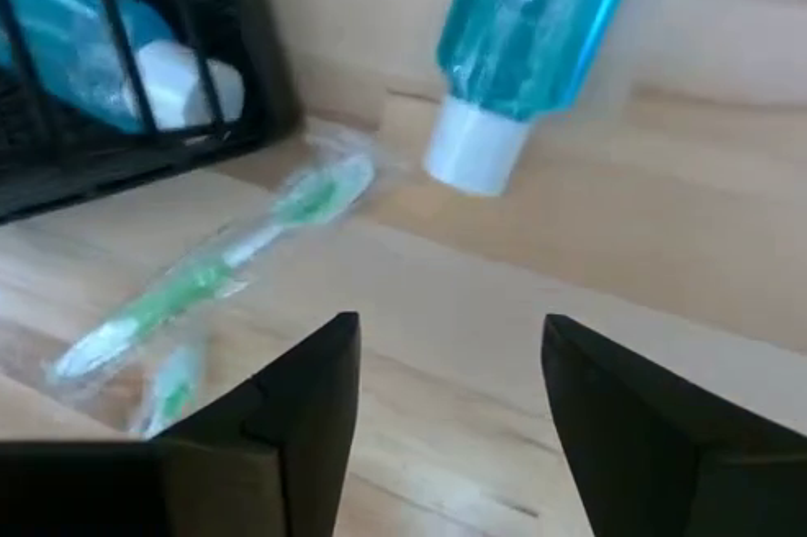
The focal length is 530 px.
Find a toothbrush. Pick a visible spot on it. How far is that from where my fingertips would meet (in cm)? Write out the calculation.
Where the fingertips would meet: pixel (452, 334), depth: about 10.9 cm
Toothbrush: pixel (333, 185), depth: about 16.8 cm
Forward = object depth - fingertip depth = 16.8 - 10.9 = 5.9 cm
Right of the fingertips: about -3.2 cm
Down from the fingertips: about -3.7 cm
Total distance = sqrt(forward^2 + right^2 + down^2) = sqrt(5.9^2 + (-3.2)^2 + (-3.7)^2) = 7.7 cm
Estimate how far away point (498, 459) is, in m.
0.177
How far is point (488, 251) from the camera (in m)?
0.158
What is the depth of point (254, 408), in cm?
6.6
